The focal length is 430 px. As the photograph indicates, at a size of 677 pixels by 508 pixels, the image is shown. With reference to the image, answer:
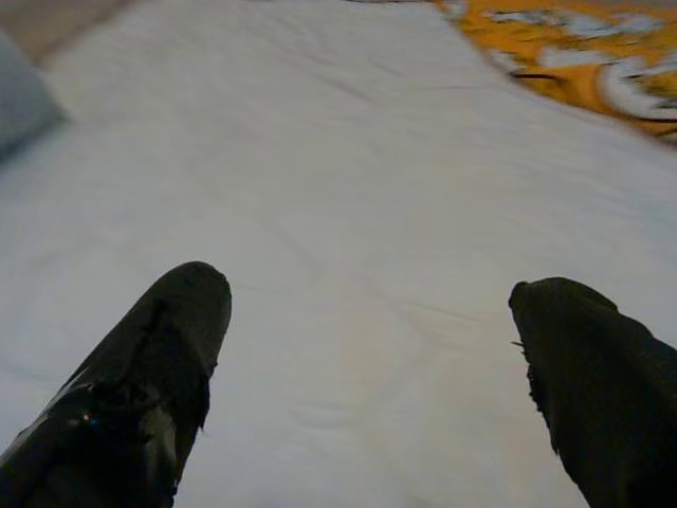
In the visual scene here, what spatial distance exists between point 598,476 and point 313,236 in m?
0.314

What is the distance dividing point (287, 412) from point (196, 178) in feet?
0.870

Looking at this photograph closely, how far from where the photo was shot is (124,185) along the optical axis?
414 mm

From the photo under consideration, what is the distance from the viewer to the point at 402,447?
250 mm

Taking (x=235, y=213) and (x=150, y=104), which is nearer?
(x=235, y=213)

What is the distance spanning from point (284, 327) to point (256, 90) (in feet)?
1.353

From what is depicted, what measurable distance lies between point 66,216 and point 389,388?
314mm

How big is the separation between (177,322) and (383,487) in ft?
0.677

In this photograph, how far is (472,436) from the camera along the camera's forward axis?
0.839ft

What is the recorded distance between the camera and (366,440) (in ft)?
0.824

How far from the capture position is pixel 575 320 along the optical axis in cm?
8.0

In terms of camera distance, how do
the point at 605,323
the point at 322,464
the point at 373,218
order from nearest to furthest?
the point at 605,323 → the point at 322,464 → the point at 373,218

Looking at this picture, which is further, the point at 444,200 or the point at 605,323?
the point at 444,200

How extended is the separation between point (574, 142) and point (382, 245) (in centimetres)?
32.6

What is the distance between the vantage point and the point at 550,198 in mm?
438

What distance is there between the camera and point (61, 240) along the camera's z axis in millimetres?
354

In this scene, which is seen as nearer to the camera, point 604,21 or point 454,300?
point 454,300

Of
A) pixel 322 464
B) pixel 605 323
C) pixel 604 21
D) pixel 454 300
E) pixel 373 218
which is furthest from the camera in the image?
pixel 604 21

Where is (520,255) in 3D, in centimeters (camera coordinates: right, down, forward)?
(16.0, 0.4, 37.2)

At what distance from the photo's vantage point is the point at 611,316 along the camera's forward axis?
77 mm

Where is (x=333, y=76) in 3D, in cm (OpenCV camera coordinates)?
(-0.5, -26.3, 64.8)

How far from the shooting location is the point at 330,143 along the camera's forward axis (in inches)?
19.60

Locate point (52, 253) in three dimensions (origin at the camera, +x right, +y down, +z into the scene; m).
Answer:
(-0.227, 0.002, 0.342)
